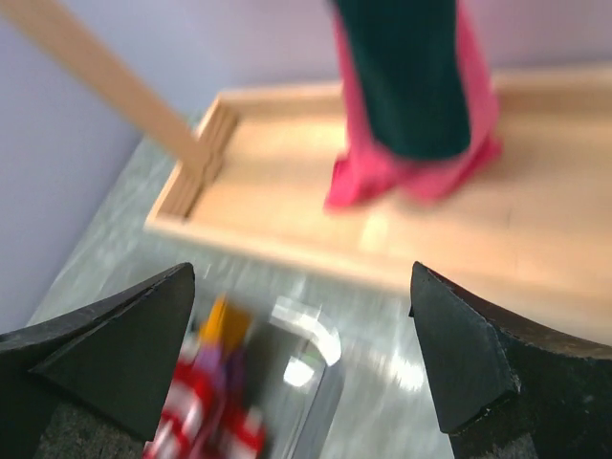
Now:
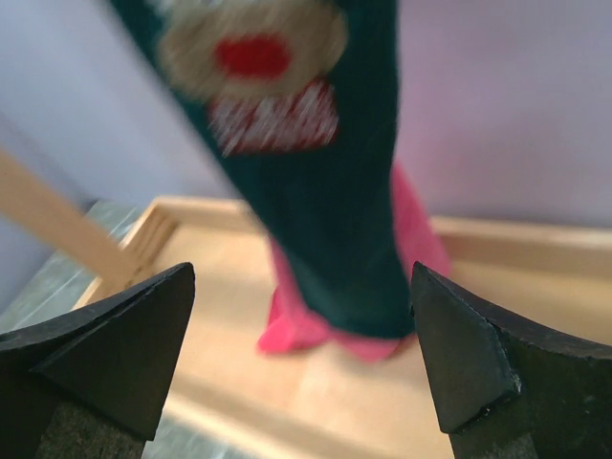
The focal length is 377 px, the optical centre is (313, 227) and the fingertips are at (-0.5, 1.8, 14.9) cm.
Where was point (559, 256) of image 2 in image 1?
[604, 97]
